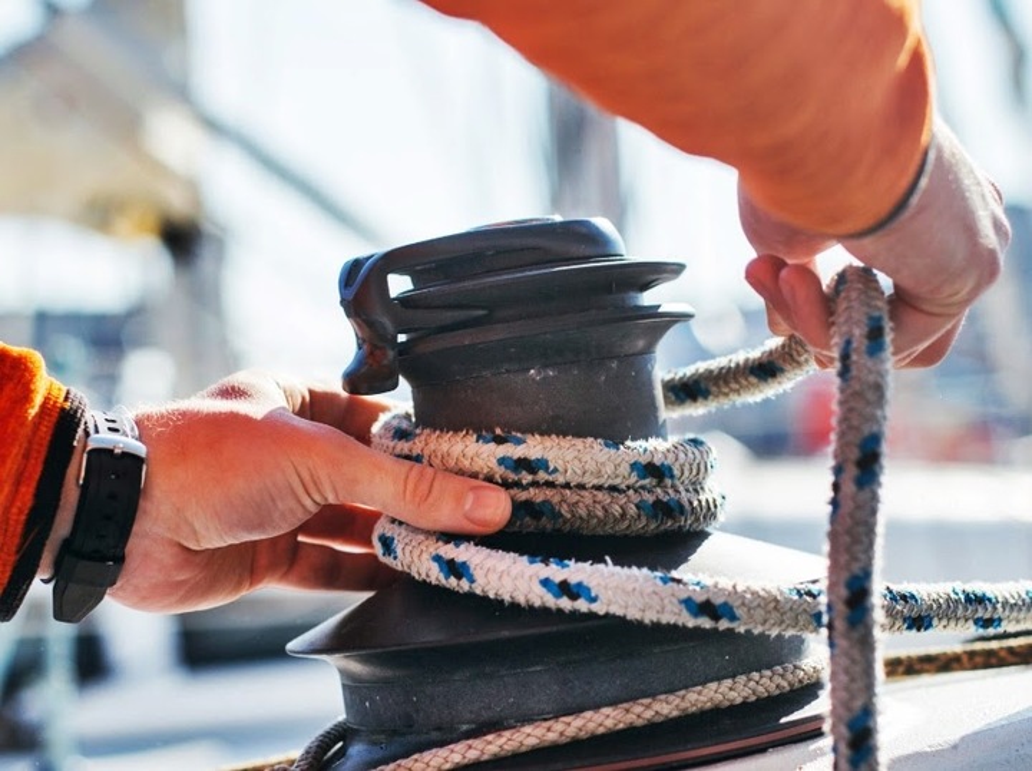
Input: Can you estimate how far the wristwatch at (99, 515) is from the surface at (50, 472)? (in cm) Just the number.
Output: 2.2
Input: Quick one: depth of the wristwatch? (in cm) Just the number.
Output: 64.2
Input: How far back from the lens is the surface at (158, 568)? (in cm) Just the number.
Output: 68.9
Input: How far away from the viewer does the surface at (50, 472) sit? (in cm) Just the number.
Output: 63.2
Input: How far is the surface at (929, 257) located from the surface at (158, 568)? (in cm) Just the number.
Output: 29.8
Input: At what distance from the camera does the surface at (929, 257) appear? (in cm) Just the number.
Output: 53.5
